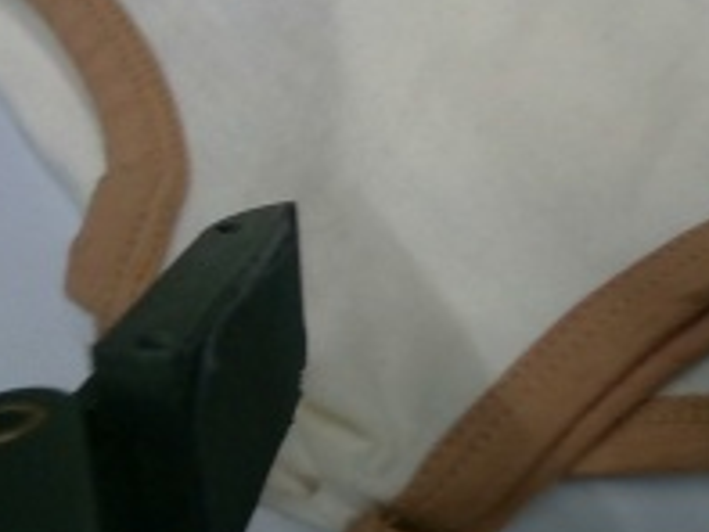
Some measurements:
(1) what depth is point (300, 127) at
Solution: Depth: 5.6in.
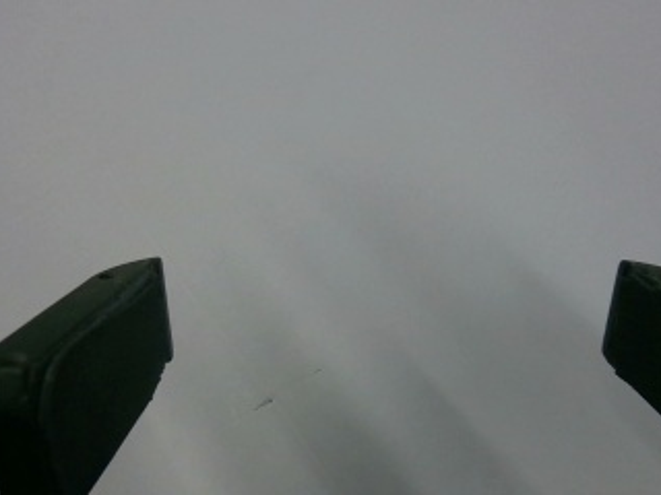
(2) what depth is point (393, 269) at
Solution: Depth: 6.3in.
